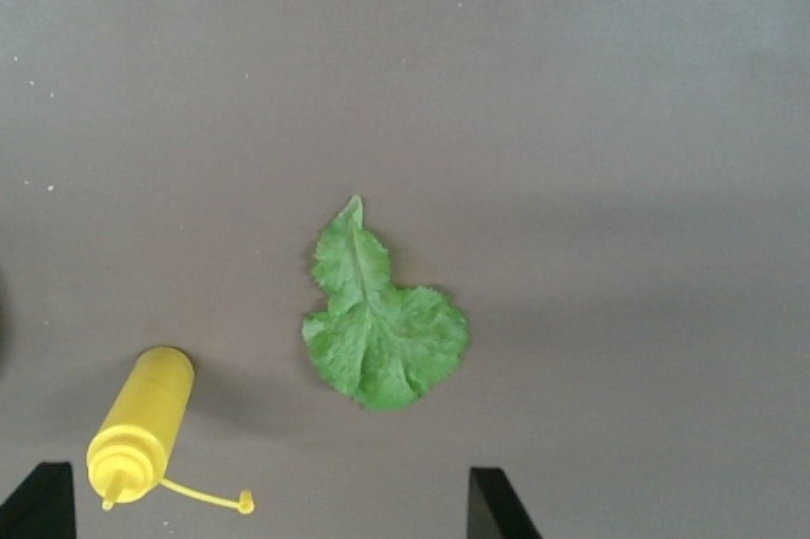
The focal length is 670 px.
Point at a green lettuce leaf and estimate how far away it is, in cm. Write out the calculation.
Location: (384, 340)
Endpoints: (315, 259), (430, 387)
Apparent size = sqrt((430 - 315)**2 + (387 - 259)**2) = 172 px
Actual size ~ 14.0 cm
Depth = focal length * actual size / apparent size = 670 * 14.0 / 172 = 54.5 cm
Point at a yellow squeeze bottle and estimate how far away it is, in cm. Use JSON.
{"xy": [134, 442], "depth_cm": 38.3}
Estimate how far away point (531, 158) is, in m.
0.507
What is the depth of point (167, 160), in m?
0.499
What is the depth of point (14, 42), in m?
0.478
